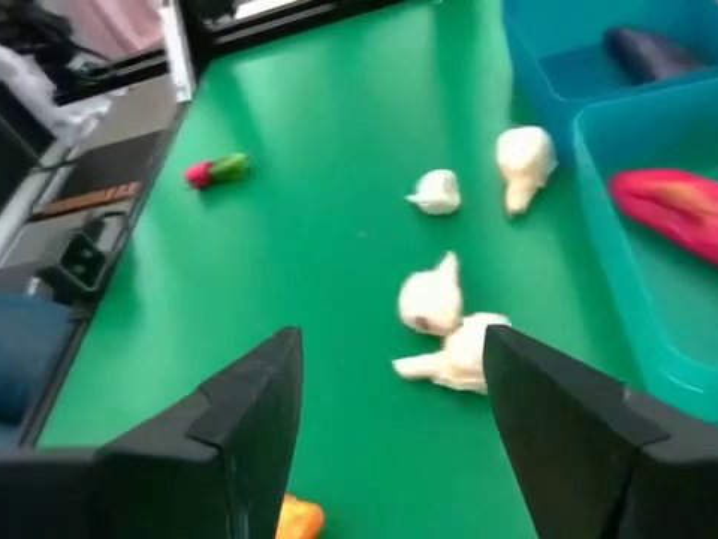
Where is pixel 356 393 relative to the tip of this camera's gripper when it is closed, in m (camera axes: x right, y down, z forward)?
(-0.008, 0.057, 0.190)

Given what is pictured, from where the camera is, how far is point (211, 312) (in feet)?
1.25

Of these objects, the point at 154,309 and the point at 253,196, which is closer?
the point at 154,309

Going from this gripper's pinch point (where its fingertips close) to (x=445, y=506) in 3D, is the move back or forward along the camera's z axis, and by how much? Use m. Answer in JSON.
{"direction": "forward", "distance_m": 0.136}

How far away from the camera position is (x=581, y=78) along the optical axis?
44.0 cm

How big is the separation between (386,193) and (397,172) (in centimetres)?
2.6

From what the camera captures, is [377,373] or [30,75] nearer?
[377,373]

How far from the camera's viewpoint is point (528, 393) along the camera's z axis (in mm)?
85

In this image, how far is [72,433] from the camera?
339 mm

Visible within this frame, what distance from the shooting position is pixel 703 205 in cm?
27.8

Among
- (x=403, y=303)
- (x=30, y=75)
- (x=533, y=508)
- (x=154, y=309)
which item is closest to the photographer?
(x=533, y=508)

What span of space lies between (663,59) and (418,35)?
0.29 meters

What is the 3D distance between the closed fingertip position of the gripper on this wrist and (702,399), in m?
0.18

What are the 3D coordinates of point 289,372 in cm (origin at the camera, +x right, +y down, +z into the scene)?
(-1.3, 1.9, 8.9)

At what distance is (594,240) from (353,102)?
0.994ft

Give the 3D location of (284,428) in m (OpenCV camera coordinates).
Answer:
(-0.014, 0.029, 0.088)

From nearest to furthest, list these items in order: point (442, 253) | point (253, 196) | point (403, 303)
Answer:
1. point (403, 303)
2. point (442, 253)
3. point (253, 196)

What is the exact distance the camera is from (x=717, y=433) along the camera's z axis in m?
0.06

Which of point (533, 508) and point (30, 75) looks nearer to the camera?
point (533, 508)

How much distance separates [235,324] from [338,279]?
3.35 inches

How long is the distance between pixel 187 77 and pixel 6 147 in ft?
9.01

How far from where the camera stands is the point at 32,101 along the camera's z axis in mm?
2811

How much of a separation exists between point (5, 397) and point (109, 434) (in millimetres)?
389

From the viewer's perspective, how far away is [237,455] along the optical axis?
6.3 cm

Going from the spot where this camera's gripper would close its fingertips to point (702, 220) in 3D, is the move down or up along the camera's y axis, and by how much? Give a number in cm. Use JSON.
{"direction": "up", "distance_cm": 4.6}

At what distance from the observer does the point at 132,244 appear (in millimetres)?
471

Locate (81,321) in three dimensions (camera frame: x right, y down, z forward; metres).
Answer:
(-0.244, 0.045, 0.416)
